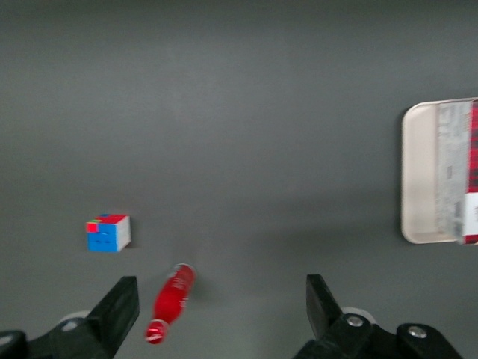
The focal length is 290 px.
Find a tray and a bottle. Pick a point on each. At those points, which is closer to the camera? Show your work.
Tray: at (418, 179), depth: about 54.6 cm
Bottle: at (172, 301), depth: about 47.1 cm
Comparison: 47.1 < 54.6
Closer: bottle
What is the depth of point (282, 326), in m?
0.612
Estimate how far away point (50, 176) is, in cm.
57.1
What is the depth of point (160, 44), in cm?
52.2
